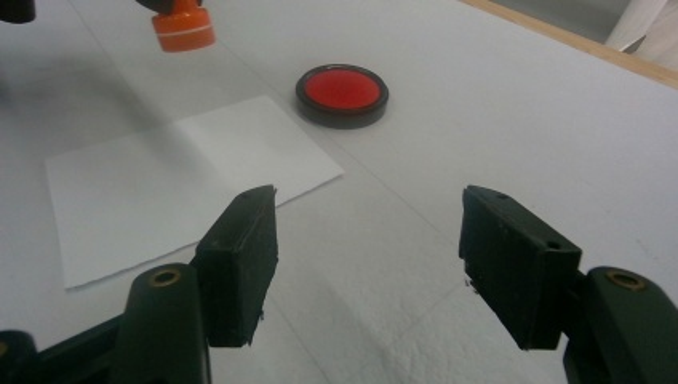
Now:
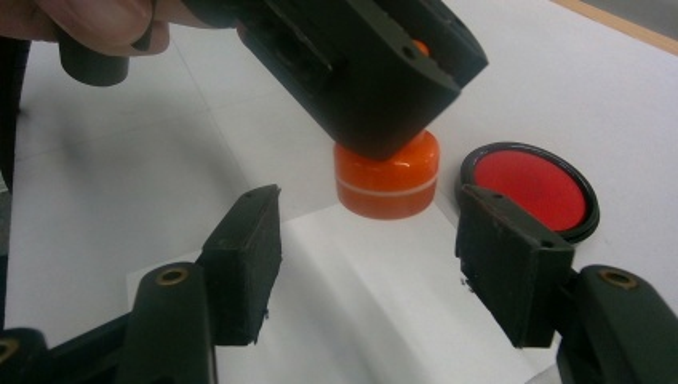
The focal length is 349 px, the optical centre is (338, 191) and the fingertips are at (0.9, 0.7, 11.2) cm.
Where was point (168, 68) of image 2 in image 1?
[73, 31]
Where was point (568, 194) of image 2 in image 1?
[369, 88]
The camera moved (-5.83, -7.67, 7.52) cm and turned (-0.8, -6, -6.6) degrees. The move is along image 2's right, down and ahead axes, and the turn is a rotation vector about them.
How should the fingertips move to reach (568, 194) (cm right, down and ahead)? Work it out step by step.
In image 1: (369, 88)
Lens distortion: small
Corrected for the turn = (369, 88) rotated by (0.8, 6, 6.6) degrees = (419, 87)
Parallax in x = 419 - 568 = -149 px
Pixels from centre = 419 - 338 = 81 px
Depth = (focal length · move right - pixels from centre · move ahead) / parallax = (349 · (-5.83) - 81 · 7.52) / (-149) = (-2034.67 - 609.12) / (-149) = -2643.79 / (-149) = 17.7 cm
Right of the camera = (x - centre x) · depth / focal length = (568 - 338) · 17.7 / 349 = 11.7 cm
Down from the camera = (y - centre y) · depth / focal length = (194 - 191) · 17.7 / 349 = 0.2 cm
From the fingertips = (right, down, depth) - fingertips = (11.7, 0.2, 17.7) - (0.9, 0.7, 11.2) = (10.8, -0.5, 6.5) cm
Between the fingers? no
